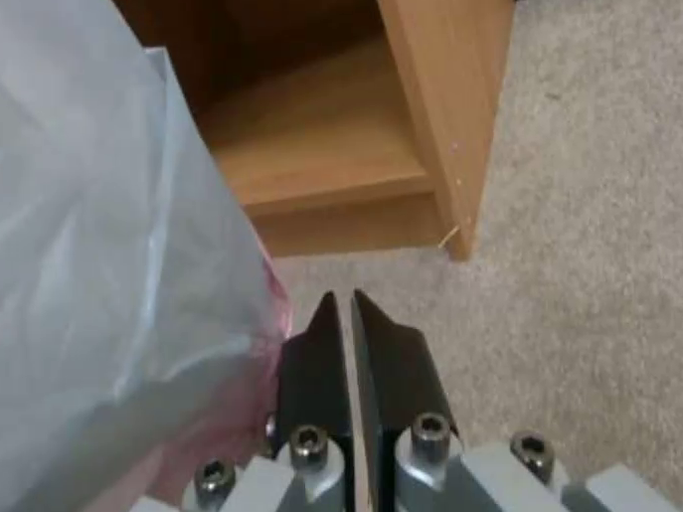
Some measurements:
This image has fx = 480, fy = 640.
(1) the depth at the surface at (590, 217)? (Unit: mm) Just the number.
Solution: 396
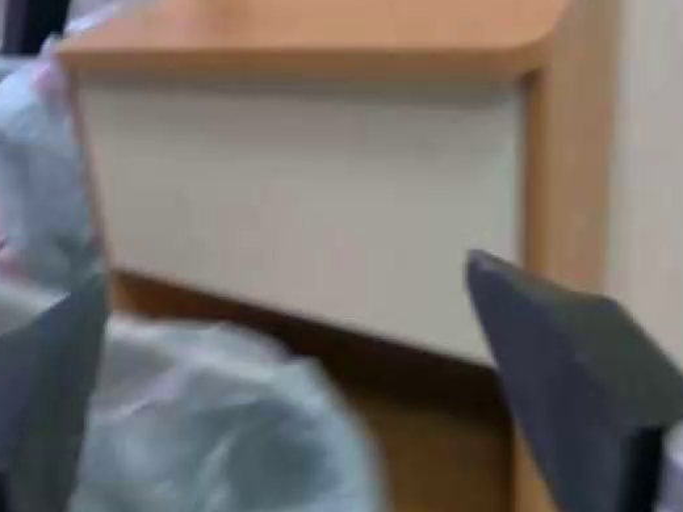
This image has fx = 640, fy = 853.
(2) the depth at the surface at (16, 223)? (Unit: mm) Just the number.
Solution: 774
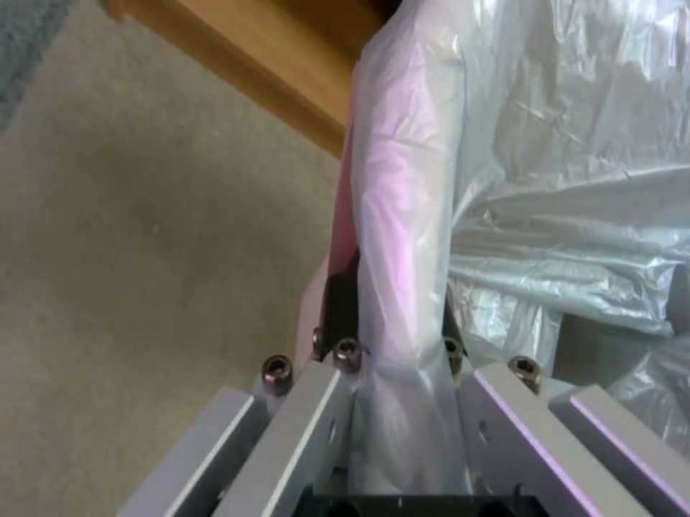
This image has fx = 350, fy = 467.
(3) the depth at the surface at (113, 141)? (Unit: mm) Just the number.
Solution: 376
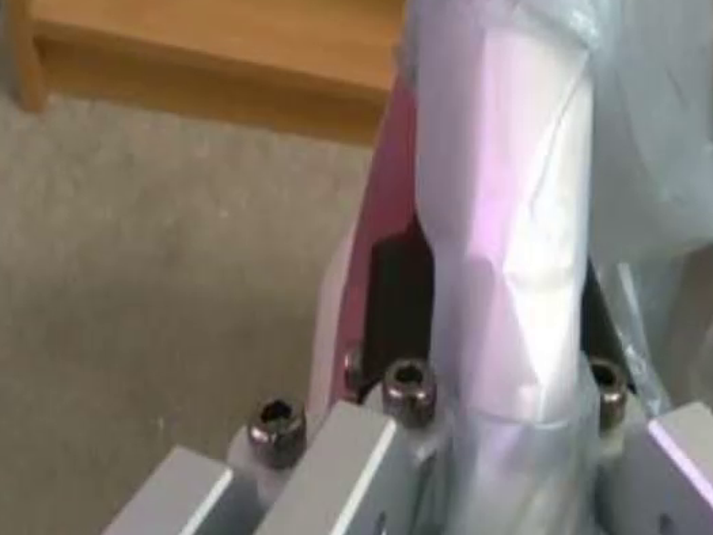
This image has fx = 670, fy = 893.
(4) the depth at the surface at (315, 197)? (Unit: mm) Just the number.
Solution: 508
